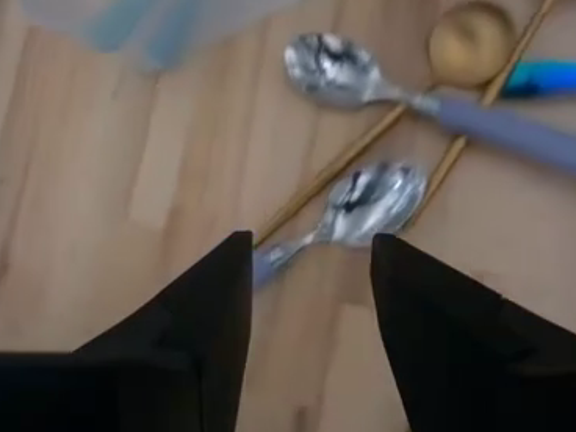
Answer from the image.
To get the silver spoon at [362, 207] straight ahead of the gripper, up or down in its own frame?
down
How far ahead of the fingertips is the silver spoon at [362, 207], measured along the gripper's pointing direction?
about 4.9 inches
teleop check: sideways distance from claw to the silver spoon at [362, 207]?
right 1.2 inches
